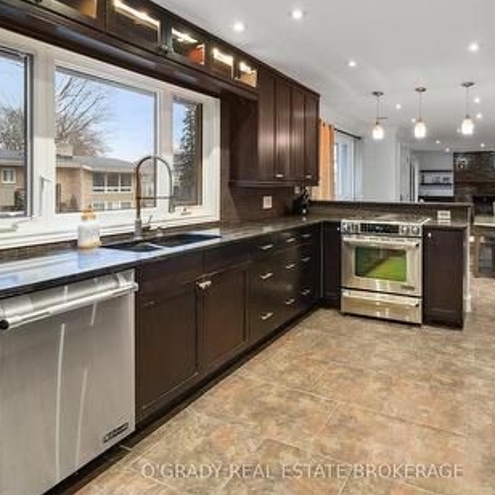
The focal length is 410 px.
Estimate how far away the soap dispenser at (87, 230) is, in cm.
235.7
